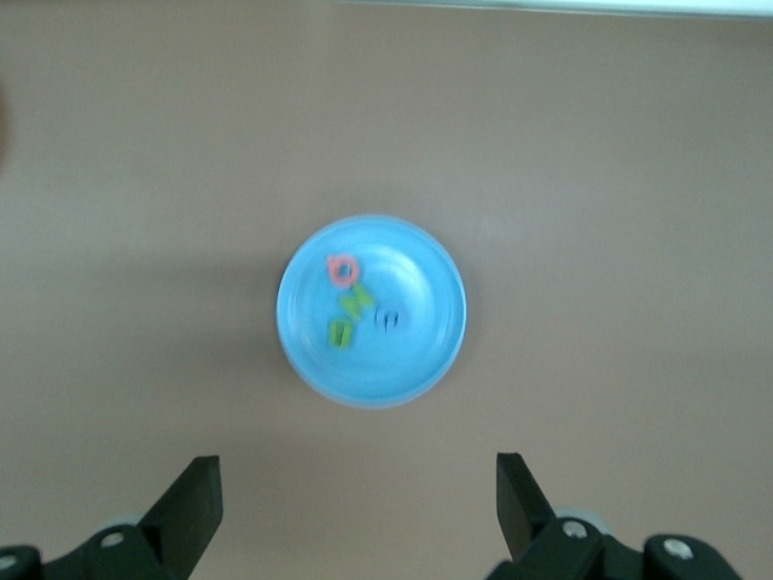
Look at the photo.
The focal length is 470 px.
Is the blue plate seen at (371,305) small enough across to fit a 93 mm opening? no
